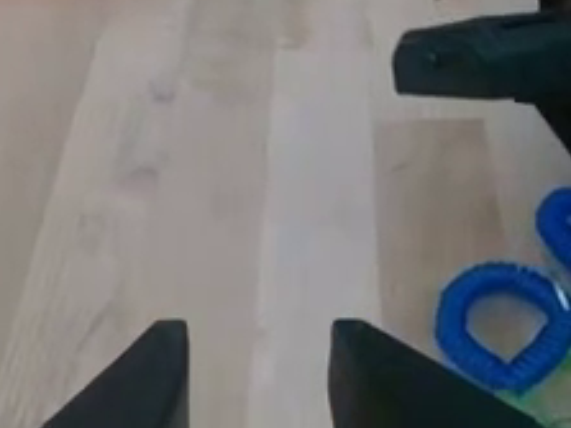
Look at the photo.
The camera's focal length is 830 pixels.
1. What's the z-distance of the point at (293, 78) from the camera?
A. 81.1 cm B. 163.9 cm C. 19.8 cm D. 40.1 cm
D.
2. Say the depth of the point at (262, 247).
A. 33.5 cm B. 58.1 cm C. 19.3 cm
A.
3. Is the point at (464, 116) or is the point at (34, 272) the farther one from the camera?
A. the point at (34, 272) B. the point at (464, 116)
B.
